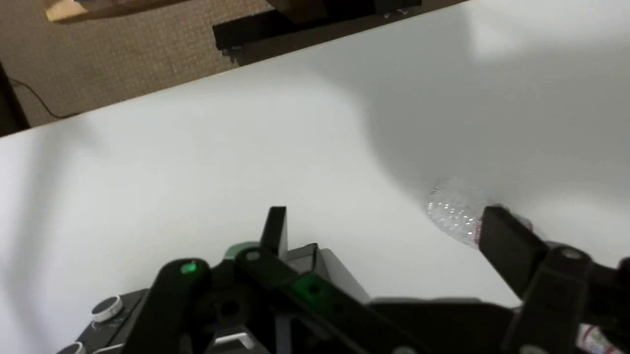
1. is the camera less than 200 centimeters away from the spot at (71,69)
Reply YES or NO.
YES
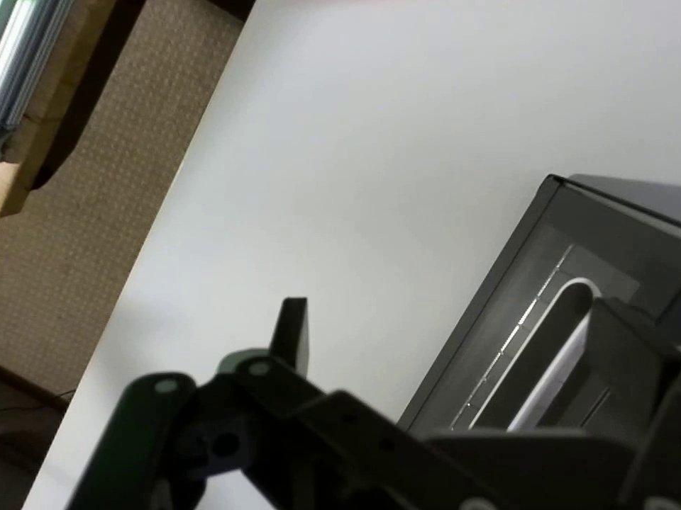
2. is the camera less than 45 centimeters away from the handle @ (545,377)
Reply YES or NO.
YES
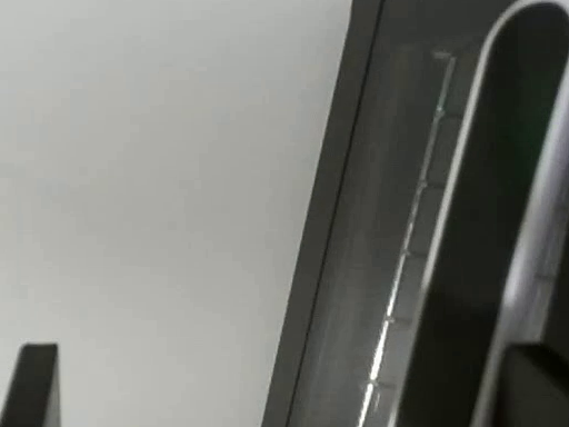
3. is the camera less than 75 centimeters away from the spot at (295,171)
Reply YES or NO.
YES
